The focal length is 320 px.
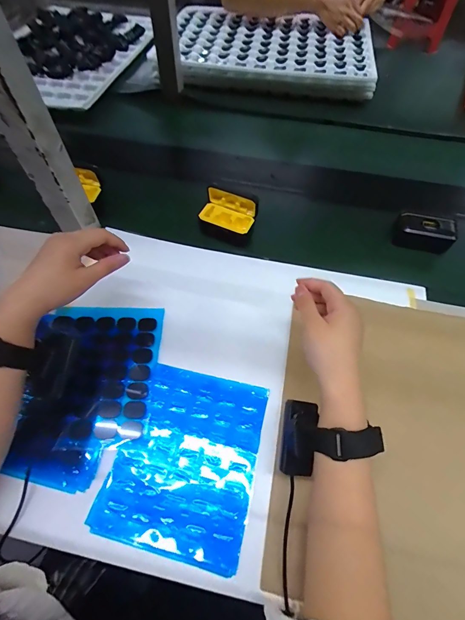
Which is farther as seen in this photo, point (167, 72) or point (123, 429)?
point (167, 72)

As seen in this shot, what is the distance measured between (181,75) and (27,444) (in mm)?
761

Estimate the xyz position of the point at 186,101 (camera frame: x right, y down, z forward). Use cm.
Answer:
(-10.6, -48.2, 73.9)

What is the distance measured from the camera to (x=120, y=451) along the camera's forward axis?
35.6cm

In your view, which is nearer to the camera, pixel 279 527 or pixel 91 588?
pixel 279 527

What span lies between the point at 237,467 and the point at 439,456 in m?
0.237

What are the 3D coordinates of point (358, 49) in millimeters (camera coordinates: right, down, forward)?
(303, -627, 767)

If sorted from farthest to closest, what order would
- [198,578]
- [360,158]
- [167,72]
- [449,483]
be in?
[360,158]
[167,72]
[449,483]
[198,578]

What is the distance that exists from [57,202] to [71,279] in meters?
0.161

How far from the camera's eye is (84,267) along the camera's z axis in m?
0.325

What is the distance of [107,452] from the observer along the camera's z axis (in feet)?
1.166

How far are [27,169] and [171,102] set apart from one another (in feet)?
1.513

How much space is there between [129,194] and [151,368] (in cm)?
34.0

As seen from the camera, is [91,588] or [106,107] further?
[106,107]

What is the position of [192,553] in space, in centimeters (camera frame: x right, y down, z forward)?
(-4.0, 24.0, 31.5)

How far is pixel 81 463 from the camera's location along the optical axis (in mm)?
348

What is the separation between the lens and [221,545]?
0.318 m

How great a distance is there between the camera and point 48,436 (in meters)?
0.356

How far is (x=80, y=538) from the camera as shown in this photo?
0.317 metres

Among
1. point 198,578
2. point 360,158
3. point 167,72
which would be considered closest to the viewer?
point 198,578

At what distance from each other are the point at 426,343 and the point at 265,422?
0.240m

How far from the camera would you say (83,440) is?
0.356m

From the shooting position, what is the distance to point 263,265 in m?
0.488
